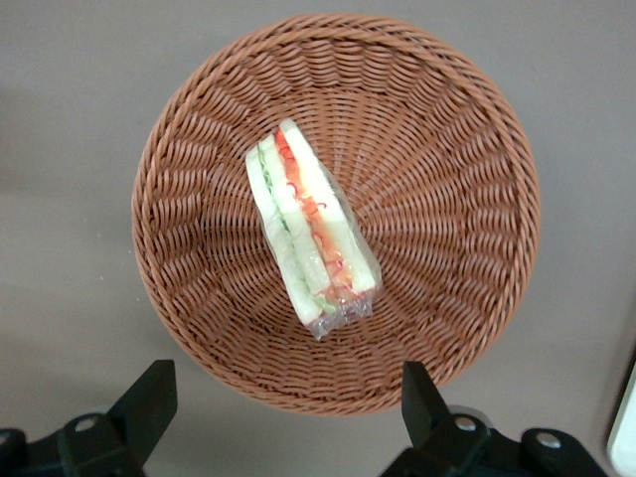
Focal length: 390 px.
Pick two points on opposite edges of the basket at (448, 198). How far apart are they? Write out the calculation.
True size ≈ 28.9 cm
Edges: (149, 296), (522, 131)
Apparent size = √((522 - 149)² + (296 - 131)²) = 408 px
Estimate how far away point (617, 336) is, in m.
0.353
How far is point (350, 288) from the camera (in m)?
0.208
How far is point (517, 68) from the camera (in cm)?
30.6
